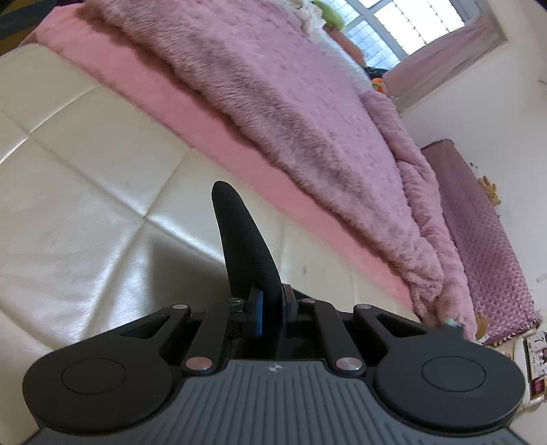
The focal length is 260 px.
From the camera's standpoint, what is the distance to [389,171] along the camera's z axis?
1.021m

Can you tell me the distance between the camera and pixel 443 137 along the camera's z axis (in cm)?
209.1

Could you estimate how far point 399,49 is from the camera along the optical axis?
2108 mm

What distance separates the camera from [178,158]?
336 millimetres

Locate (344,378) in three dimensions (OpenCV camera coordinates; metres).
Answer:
(0.018, 0.038, 0.055)

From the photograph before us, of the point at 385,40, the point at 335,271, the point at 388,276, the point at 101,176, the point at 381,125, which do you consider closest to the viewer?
the point at 101,176

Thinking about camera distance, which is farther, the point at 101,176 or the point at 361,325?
the point at 101,176

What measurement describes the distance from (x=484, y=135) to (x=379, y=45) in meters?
1.503

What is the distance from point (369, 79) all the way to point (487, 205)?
1500 mm

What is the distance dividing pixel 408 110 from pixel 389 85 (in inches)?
12.51

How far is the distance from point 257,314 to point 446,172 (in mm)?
2411

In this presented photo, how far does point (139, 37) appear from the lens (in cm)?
28.6

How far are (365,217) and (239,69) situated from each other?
1.297ft

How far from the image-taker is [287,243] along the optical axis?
0.413 meters

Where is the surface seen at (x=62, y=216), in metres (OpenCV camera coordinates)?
(-0.215, -0.012, 0.192)

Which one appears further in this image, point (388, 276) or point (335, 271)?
point (388, 276)

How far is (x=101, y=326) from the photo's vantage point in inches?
7.11

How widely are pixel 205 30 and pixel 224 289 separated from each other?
1.334 feet

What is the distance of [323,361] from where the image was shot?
6.1cm

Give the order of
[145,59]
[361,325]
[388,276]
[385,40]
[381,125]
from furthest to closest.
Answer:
[385,40], [381,125], [388,276], [145,59], [361,325]

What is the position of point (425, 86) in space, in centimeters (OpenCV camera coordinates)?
(133.2, -124.8, 170.4)

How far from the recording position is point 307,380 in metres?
0.053

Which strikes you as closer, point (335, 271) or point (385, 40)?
point (335, 271)
